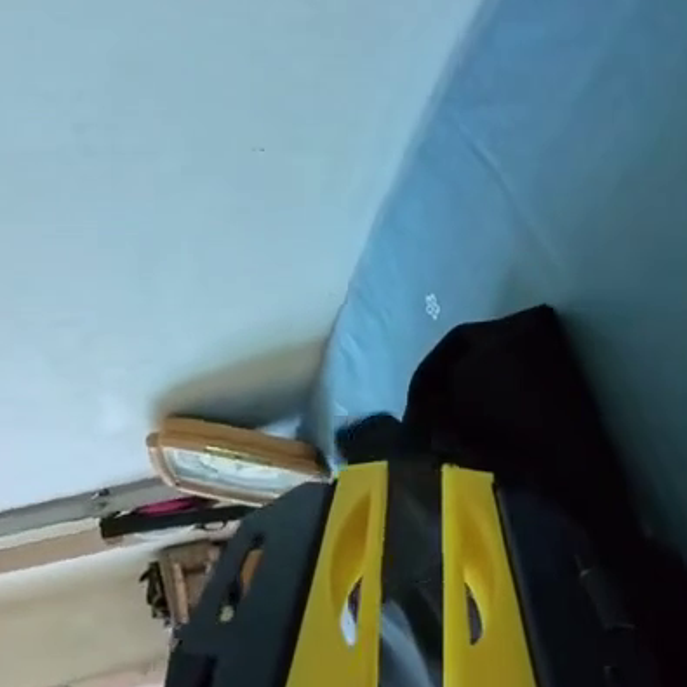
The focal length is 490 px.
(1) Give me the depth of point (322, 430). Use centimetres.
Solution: ~119.6 cm.
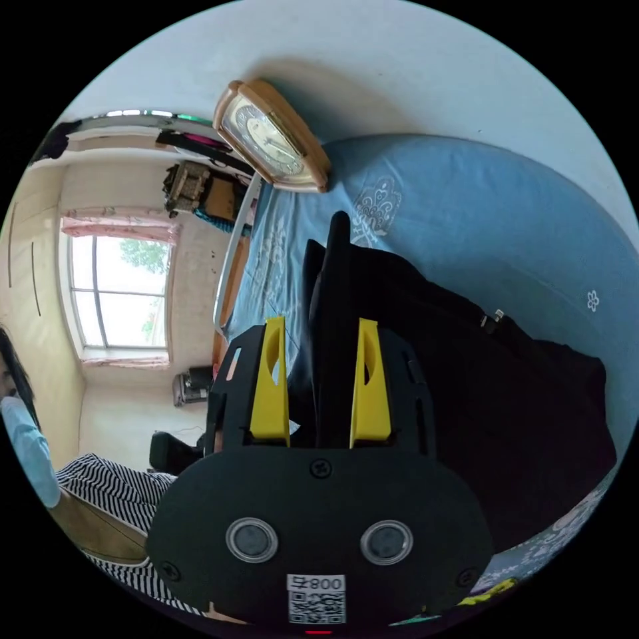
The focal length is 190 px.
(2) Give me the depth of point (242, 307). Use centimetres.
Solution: ~117.3 cm.
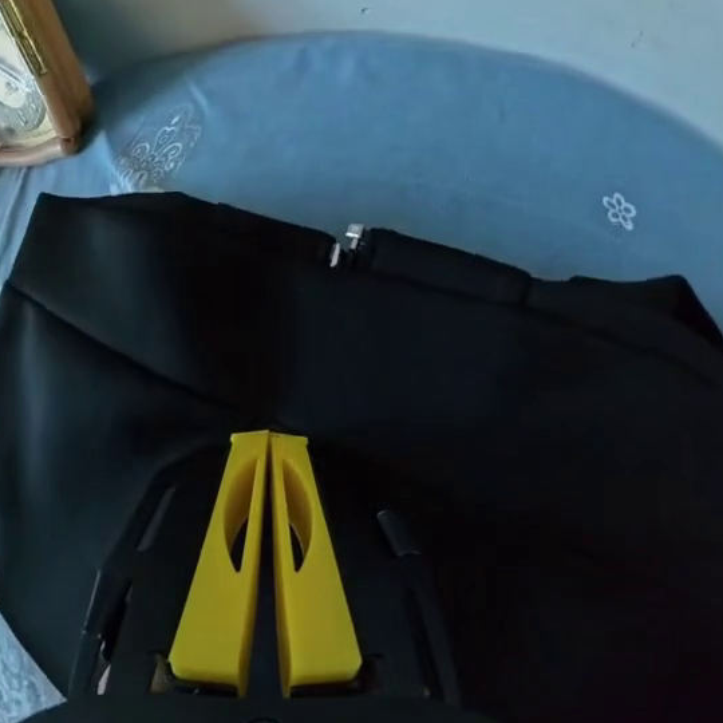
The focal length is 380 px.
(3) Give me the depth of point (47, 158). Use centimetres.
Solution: ~50.4 cm.
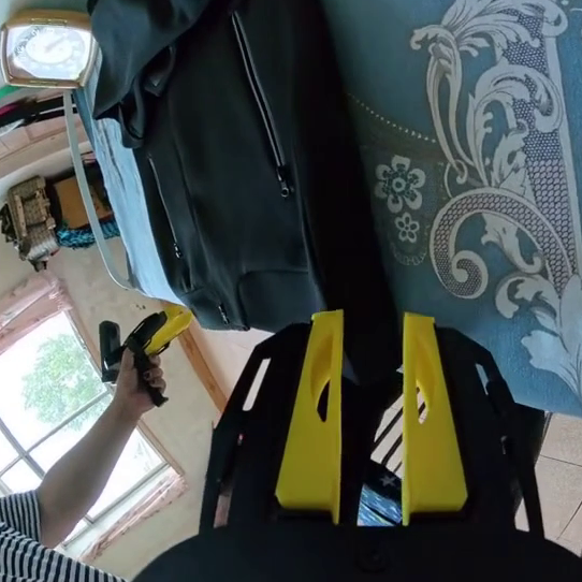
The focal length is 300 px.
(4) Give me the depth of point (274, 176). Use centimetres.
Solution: ~36.3 cm.
